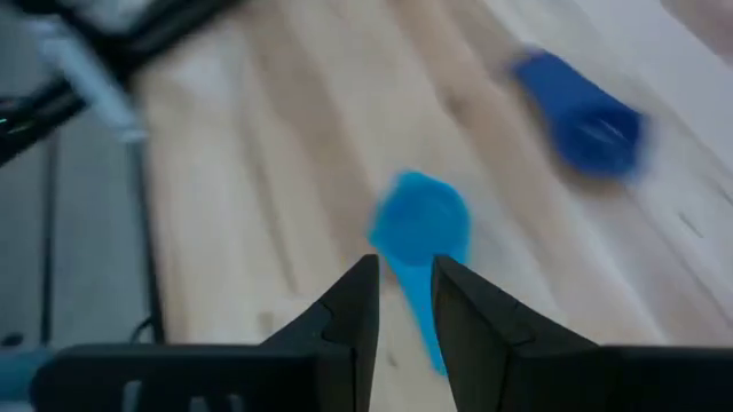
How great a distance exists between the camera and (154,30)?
477 millimetres

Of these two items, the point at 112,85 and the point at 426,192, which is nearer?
the point at 426,192

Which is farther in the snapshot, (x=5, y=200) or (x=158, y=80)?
(x=5, y=200)

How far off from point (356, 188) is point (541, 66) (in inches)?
6.76

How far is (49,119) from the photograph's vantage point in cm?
51.5

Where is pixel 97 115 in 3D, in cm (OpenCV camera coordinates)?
(-36.4, -12.5, 49.0)

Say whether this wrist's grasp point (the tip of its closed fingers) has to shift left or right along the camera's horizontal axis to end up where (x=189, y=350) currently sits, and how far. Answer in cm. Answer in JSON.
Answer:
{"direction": "left", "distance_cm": 2.8}

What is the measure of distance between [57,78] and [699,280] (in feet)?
2.415

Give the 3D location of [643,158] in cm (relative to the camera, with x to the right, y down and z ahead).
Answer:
(17.9, -3.3, 24.1)

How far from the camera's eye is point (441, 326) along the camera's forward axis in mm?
93

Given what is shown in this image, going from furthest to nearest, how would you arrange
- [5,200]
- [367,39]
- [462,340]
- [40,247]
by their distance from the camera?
[5,200], [40,247], [367,39], [462,340]

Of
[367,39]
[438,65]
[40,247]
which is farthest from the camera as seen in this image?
[40,247]

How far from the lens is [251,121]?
0.387 meters

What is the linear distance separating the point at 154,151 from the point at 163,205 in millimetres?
76

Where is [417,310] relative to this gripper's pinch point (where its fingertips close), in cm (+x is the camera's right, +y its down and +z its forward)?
(2.1, 5.0, 13.8)

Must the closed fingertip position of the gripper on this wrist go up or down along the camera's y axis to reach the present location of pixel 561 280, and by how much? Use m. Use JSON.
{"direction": "down", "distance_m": 0.030}

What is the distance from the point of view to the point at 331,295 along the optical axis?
0.253ft

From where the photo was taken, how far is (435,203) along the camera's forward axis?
27.6 cm

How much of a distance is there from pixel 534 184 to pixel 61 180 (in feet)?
1.853

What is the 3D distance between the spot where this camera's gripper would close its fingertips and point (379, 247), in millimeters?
158

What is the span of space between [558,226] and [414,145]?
0.127m

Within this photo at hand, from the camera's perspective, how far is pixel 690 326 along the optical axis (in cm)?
21.6

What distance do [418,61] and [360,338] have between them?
316mm

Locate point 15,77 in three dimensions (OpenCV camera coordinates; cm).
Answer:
(-55.9, -20.7, 57.9)

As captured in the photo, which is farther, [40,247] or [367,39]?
[40,247]

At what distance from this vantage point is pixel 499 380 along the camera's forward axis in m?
0.062

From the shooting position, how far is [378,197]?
0.311 m
